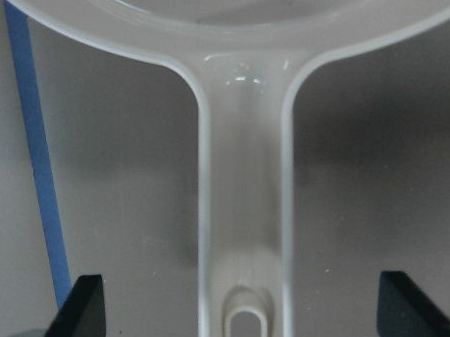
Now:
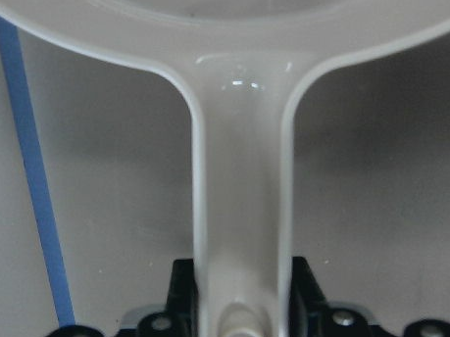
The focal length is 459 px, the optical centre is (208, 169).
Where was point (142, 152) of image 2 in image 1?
[147, 162]
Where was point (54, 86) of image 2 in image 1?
[64, 99]
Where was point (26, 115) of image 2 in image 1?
[37, 126]
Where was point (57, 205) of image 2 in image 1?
[64, 214]
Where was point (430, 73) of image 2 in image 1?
[421, 84]
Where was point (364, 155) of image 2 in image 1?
[360, 163]
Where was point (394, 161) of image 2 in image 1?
[390, 168]
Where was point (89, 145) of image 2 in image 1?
[96, 155]
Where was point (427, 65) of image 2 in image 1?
[418, 75]
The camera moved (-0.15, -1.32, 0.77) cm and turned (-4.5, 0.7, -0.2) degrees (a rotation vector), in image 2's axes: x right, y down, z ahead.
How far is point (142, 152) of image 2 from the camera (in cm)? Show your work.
In image 1: (147, 162)
Lens distortion: small
Without the rotation = (147, 162) rotated by (4.5, -0.7, 0.2) degrees = (141, 126)
Disparity in y = 126 - 152 = -26 px
Pixels from centre = 126 - 169 = -43 px
Depth = (focal length * move down - pixels from centre * move ahead) / disparity = (459 * (-1.32) - (-43) * 0.77) / (-26) = (-605.88 - (-33.11)) / (-26) = -572.77 / (-26) = 22.0 cm
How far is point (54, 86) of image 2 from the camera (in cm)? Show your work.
In image 1: (64, 99)
Lens distortion: small
Without the rotation = (64, 99) rotated by (4.5, -0.7, 0.2) degrees = (56, 61)
Disparity in y = 61 - 86 = -25 px
Pixels from centre = 61 - 169 = -108 px
Depth = (focal length * move down - pixels from centre * move ahead) / disparity = (459 * (-1.32) - (-108) * 0.77) / (-25) = (-605.88 - (-83.16)) / (-25) = -522.72 / (-25) = 20.9 cm
